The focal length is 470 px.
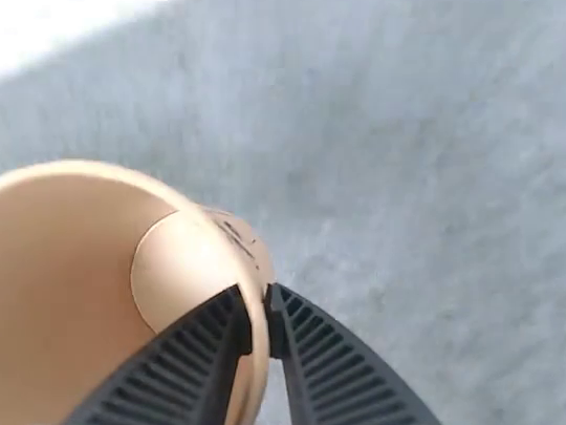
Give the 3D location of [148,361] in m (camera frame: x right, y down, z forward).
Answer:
(-0.028, 0.030, 0.097)

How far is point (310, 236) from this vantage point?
10.55 inches

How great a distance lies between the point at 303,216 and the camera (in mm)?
271

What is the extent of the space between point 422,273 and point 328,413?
0.180 m

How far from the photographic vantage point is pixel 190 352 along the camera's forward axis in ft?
0.335

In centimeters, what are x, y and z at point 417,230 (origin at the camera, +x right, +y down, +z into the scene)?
(7.4, 1.0, 25.8)

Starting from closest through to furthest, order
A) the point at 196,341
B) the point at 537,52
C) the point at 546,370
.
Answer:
the point at 196,341 → the point at 546,370 → the point at 537,52

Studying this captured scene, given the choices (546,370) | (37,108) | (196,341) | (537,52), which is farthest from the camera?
(37,108)

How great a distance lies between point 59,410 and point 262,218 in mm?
150

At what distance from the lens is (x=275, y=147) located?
283 millimetres

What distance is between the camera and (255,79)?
0.963ft

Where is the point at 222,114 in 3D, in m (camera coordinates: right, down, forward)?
(-0.037, -0.060, 0.293)

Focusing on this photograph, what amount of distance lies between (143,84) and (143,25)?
0.135ft

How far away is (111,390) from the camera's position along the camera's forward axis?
0.088m

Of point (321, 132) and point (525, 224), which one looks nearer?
point (525, 224)

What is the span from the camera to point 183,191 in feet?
0.945

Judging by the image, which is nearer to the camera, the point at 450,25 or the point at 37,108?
the point at 450,25

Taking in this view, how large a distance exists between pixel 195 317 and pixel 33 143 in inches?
10.00

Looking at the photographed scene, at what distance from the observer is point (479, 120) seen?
0.866ft

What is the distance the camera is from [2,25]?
13.09 inches

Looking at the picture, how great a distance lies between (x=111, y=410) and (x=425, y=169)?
21.8 centimetres

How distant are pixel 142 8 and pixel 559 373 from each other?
32.6 cm

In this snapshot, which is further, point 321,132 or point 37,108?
point 37,108
